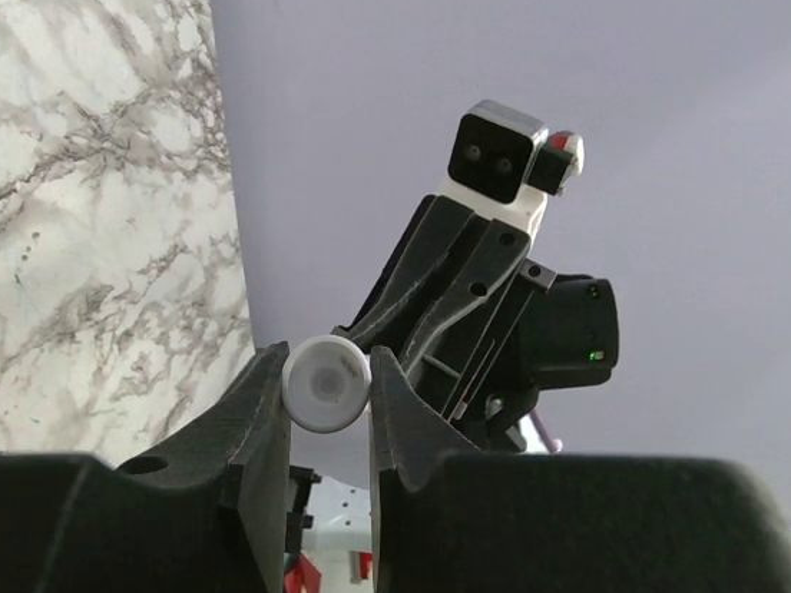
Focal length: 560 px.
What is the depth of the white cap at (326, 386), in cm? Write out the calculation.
Real size ~ 2.0 cm
Edges: (326, 335), (326, 433)
Size in the image = 433 - 335 = 98 px
Distance = focal length * real size / size in the image = 560 * 2.0 / 98 = 11.4 cm
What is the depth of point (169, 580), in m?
0.055
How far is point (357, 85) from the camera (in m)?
0.722
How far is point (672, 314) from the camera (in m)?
0.737
